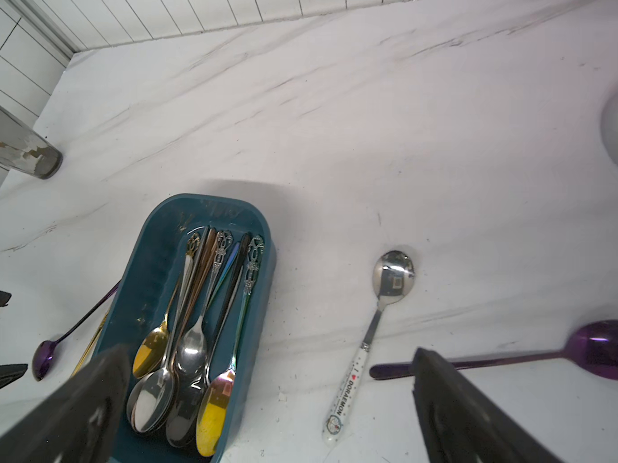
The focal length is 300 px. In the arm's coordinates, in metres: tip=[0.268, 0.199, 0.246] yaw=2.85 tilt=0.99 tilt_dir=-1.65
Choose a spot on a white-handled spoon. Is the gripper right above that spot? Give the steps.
White-handled spoon: at (357, 363)
Going straight down, the gripper lands at: (343, 369)
Gap right in the picture: about 0.015 m
Gap up in the picture: about 0.005 m
Picture right, in the arm's axes = (cos(yaw), sin(yaw)) = (cos(2.85), sin(2.85)) = (-0.958, 0.287)
Picture up, in the arm's axes = (-sin(yaw), cos(yaw)) = (-0.287, -0.958)
Move = gap right * picture right + gap up * picture up = 0.015 * (-0.958, 0.287) + 0.005 * (-0.287, -0.958) = (-0.016, 0.000) m
Target = tip + move = (0.268, 0.199) + (-0.016, 0.000) = (0.252, 0.199) m
Length of the move = sqrt((-0.016)^2 + 0.000^2) = 0.016 m
Lined up (within 0.02 m)? 0.016 < 0.02, so yes
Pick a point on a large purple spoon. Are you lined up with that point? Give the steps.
Large purple spoon: at (616, 350)
Going straight down, the gripper lands at: (343, 369)
Gap right in the picture: about 0.201 m
Gap up in the picture: about 0.012 m
Picture right, in the arm's axes = (cos(yaw), sin(yaw)) = (cos(2.85), sin(2.85)) = (-0.958, 0.287)
Picture up, in the arm's axes = (-sin(yaw), cos(yaw)) = (-0.287, -0.958)
Move = gap right * picture right + gap up * picture up = 0.201 * (-0.958, 0.287) + 0.012 * (-0.287, -0.958) = (-0.196, 0.046) m
Target = tip + move = (0.268, 0.199) + (-0.196, 0.046) = (0.072, 0.245) m
Length of the move = sqrt((-0.196)^2 + 0.046^2) = 0.201 m
Lined up (within 0.02 m)? 0.201 >= 0.02, so no
